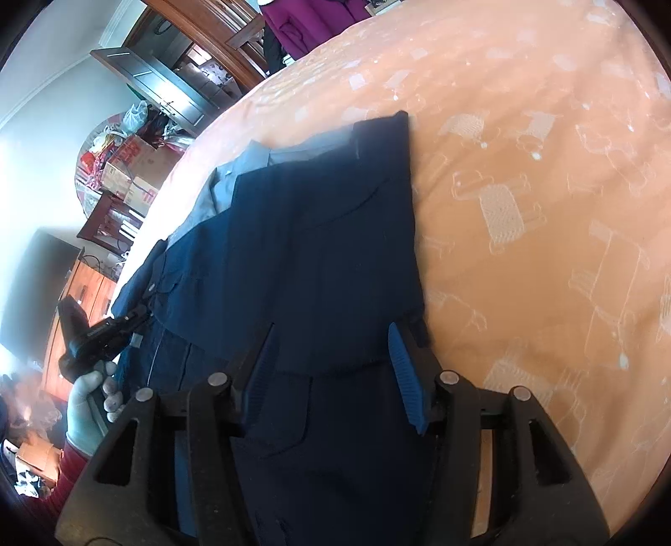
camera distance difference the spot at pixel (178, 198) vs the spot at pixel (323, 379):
47.7cm
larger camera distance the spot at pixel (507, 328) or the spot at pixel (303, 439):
the spot at pixel (303, 439)
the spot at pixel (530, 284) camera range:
9.0cm
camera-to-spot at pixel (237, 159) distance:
39.4cm
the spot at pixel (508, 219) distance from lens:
10.9cm
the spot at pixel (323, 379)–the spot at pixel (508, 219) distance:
13.2cm
